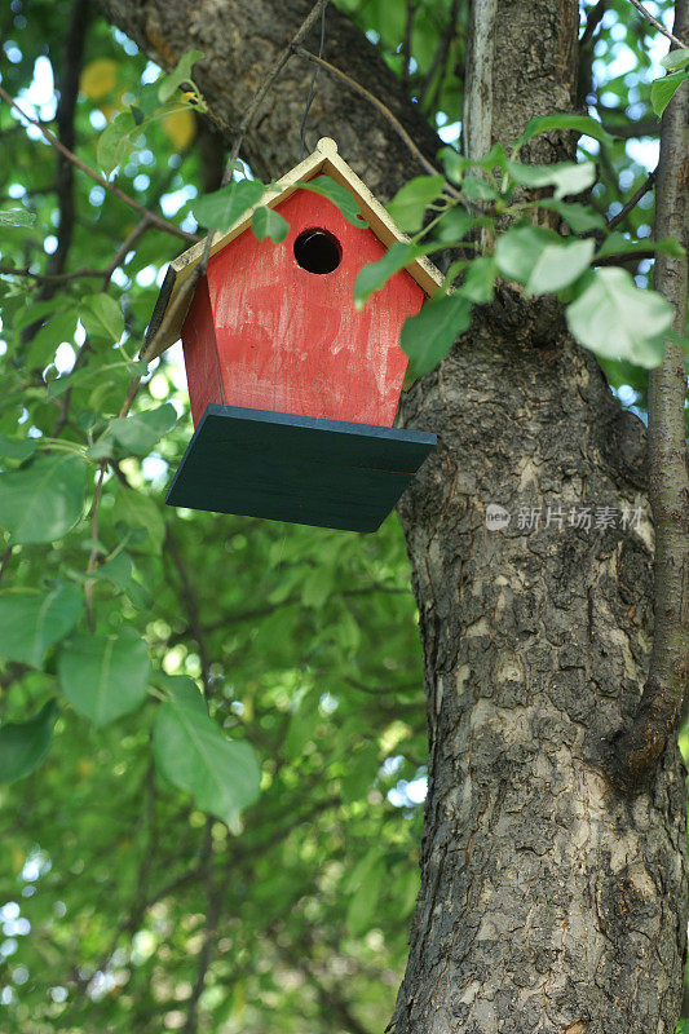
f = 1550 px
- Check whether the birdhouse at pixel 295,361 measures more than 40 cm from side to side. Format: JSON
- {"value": false}
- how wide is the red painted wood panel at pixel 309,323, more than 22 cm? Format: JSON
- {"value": false}
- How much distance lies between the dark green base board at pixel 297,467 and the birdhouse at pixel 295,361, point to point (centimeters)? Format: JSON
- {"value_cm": 6.6}
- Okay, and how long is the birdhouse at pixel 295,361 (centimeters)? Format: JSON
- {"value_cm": 23.2}
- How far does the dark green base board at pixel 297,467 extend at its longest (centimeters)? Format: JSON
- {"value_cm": 14.0}
